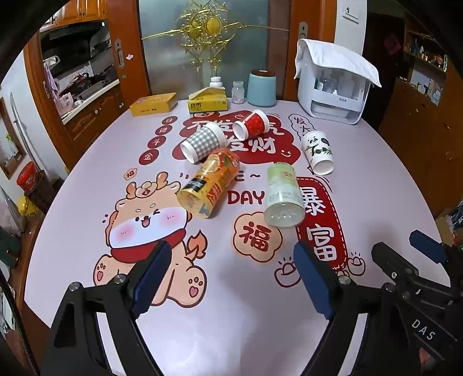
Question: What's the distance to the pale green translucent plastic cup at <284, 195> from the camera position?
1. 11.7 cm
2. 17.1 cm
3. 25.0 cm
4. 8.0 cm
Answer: 3

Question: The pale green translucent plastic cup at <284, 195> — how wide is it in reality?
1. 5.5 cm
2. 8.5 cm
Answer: 1

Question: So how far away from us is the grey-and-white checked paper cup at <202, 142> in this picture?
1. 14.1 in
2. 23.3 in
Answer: 1

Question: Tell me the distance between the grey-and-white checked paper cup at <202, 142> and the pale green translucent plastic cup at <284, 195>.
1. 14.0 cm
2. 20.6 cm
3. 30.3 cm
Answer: 2

